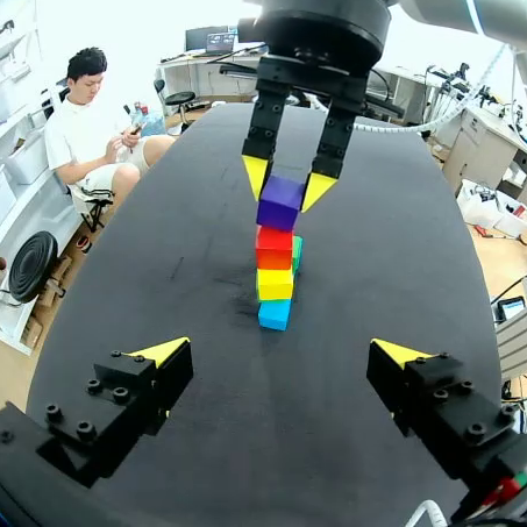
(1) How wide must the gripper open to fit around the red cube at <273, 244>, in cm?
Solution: 2.9 cm.
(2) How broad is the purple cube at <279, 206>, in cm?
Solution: 3.1 cm.
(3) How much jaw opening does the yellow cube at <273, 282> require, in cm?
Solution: 3.1 cm.
